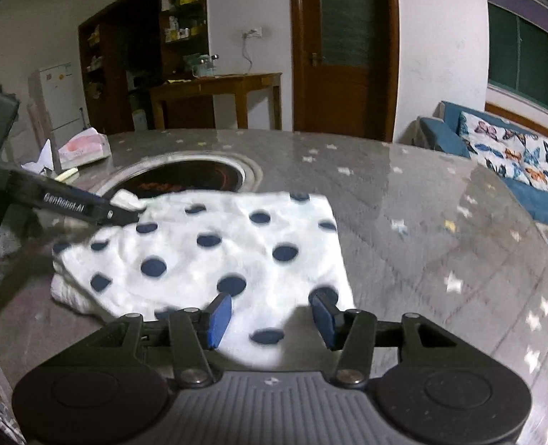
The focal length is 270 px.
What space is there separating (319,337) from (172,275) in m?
0.110

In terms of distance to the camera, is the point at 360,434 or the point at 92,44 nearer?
the point at 360,434

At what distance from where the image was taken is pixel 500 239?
243 millimetres

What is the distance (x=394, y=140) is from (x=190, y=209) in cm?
213.6

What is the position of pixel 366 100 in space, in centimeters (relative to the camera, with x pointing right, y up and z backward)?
(81.0, 107.4, -206.5)

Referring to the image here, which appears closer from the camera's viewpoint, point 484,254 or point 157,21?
point 484,254

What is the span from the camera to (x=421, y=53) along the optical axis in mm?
1491

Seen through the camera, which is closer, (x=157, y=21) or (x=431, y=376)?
(x=431, y=376)

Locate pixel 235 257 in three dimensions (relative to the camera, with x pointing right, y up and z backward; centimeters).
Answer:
(-2.9, -2.6, -19.9)

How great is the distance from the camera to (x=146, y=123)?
3410 mm

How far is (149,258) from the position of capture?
189 millimetres

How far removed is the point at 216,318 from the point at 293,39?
7.584 feet

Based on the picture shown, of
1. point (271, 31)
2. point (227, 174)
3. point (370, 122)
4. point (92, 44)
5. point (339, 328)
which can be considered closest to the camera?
point (339, 328)

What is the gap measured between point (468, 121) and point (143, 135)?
2.003 meters

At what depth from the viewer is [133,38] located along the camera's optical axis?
259.6 centimetres

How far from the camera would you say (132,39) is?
8.563ft

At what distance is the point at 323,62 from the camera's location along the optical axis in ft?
6.643

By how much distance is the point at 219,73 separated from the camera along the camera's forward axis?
2.111 m

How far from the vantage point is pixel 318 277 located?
7.18 inches

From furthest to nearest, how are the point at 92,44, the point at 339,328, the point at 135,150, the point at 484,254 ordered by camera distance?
the point at 92,44
the point at 135,150
the point at 484,254
the point at 339,328

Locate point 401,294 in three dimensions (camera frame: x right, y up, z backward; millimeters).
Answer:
(103, -57, -191)

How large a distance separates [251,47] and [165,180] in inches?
83.92

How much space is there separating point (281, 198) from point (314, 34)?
7.524ft
